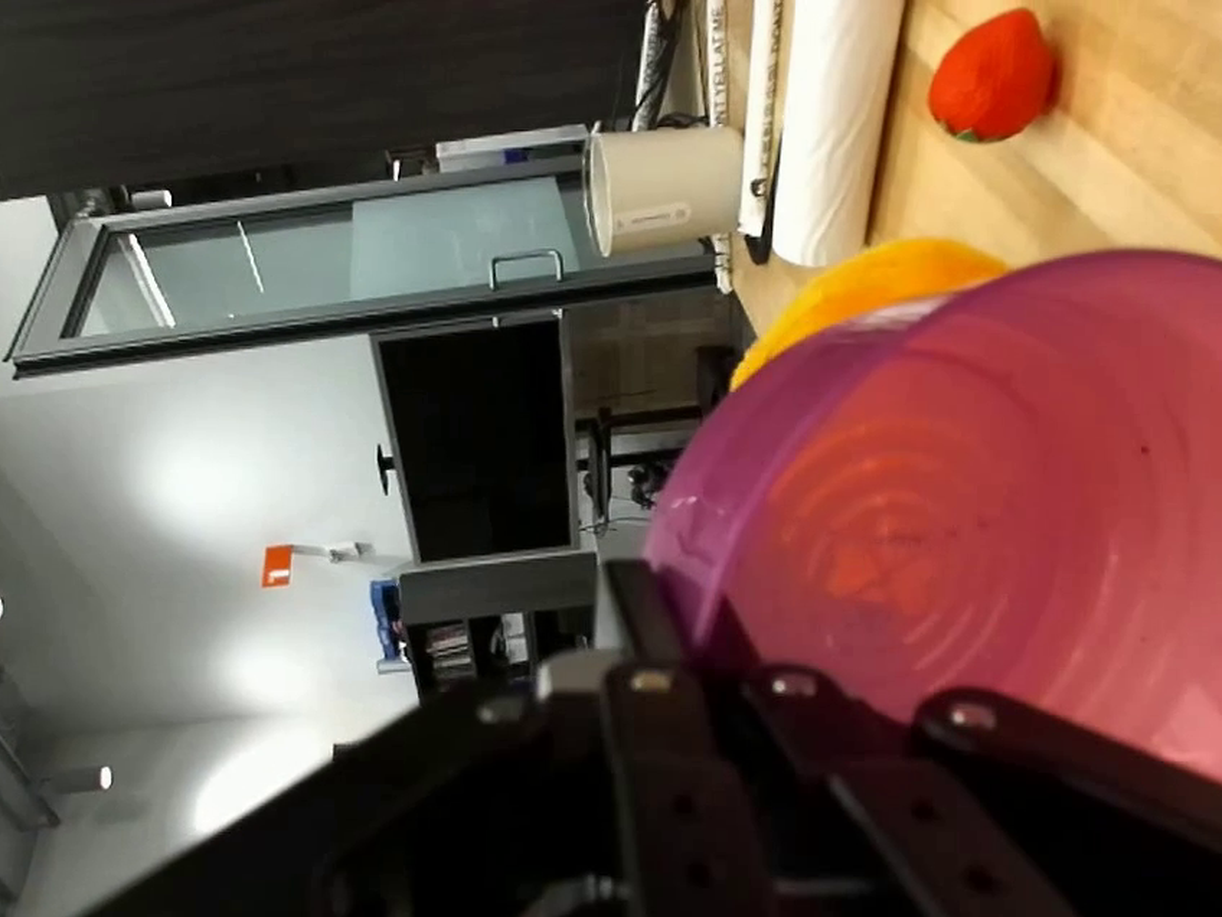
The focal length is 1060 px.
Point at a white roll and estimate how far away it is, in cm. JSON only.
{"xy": [840, 62], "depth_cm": 54.3}
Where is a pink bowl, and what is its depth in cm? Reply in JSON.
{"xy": [1032, 495], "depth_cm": 18.7}
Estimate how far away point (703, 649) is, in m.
0.140
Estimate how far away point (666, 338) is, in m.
4.740
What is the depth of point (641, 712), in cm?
11.9
